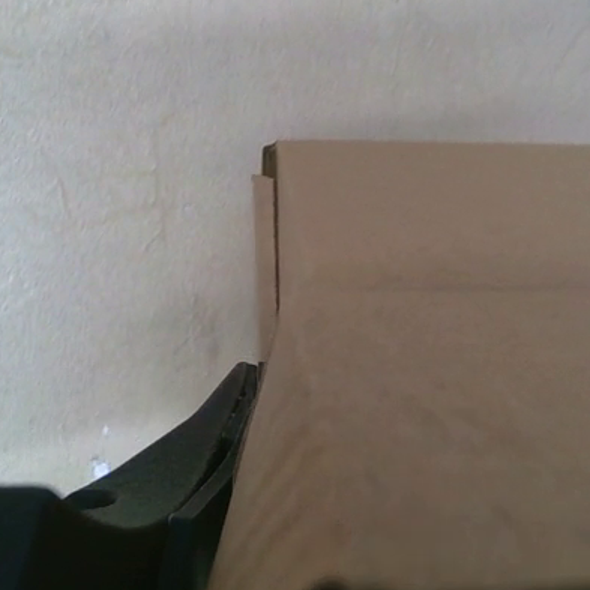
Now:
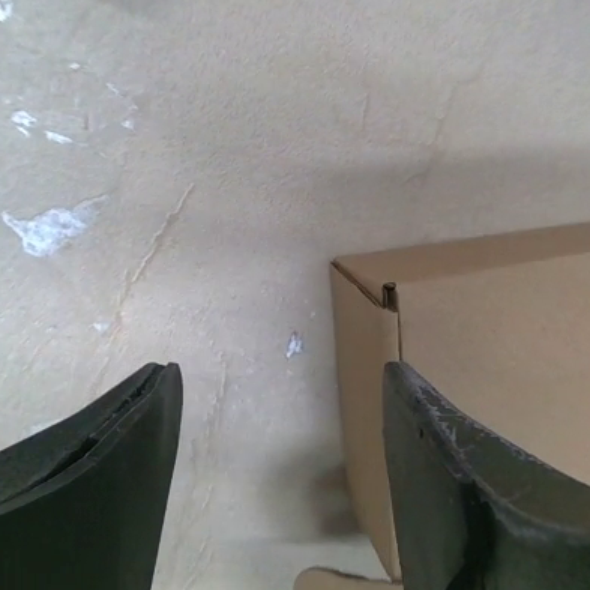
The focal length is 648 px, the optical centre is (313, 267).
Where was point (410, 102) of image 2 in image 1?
[110, 168]
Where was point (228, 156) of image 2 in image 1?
out of view
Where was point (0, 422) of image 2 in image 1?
out of view
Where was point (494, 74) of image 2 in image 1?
[191, 101]
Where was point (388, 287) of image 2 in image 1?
moved
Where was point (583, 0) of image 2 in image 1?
out of view
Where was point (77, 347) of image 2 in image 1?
out of view
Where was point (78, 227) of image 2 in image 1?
out of view
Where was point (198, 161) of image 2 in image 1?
out of view
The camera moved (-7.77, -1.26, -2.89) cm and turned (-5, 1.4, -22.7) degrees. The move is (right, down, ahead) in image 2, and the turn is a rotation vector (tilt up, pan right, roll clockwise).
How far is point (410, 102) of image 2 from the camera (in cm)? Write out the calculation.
Same point in image 1: (110, 168)
Lens distortion: small
Corrected for the turn = (110, 168) rotated by (5, -1.4, 22.7) degrees = (155, 33)
Parallax in x = 155 - 410 = -255 px
Pixels from centre = 155 - 313 = -158 px
Depth = (focal length * move right - pixels from centre * move ahead) / parallax = (648 * (-7.77) - (-158) * (-2.89)) / (-255) = (-5034.96 - 456.62) / (-255) = -5491.58 / (-255) = 21.5 cm
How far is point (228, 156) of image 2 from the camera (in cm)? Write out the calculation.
Same point in image 1: out of view, so can't triangulate
Depth by eye: about 20.4 cm
